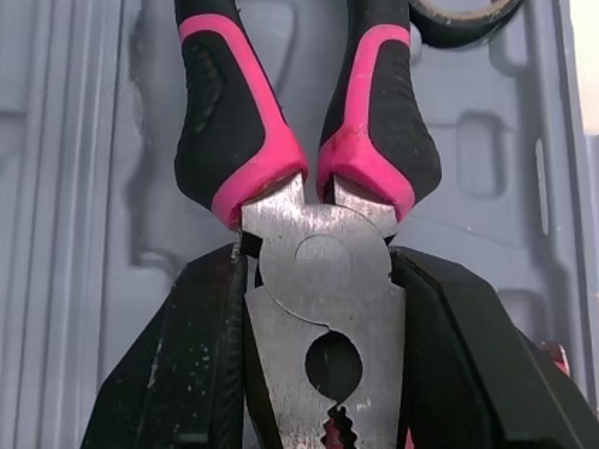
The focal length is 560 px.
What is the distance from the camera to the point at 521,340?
0.068 m

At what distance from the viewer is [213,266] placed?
0.084 metres

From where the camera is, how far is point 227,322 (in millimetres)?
72

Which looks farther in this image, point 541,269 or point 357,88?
point 541,269

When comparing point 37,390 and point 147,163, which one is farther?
point 147,163

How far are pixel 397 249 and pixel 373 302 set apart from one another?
0.013 m

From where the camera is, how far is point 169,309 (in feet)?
0.236

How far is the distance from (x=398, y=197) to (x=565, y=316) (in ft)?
0.233

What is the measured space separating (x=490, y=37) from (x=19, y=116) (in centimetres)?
12.6

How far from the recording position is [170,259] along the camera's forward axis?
0.132 meters

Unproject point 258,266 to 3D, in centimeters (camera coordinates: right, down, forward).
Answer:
(-0.7, 0.7, 8.9)

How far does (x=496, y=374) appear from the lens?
62 mm

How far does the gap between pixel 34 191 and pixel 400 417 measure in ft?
0.285

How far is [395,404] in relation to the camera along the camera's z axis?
0.080 meters

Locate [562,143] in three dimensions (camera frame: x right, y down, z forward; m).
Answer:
(0.066, -0.020, 0.142)

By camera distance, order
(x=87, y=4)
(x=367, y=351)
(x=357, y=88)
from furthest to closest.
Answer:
(x=87, y=4) > (x=357, y=88) > (x=367, y=351)

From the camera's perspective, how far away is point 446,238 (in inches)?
5.65

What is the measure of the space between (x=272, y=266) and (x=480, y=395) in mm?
37

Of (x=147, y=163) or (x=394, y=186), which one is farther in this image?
(x=147, y=163)

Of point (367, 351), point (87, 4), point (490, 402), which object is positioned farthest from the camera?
point (87, 4)

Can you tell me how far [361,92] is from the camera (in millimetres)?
102

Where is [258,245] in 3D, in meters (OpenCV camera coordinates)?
(-0.007, 0.004, 0.090)
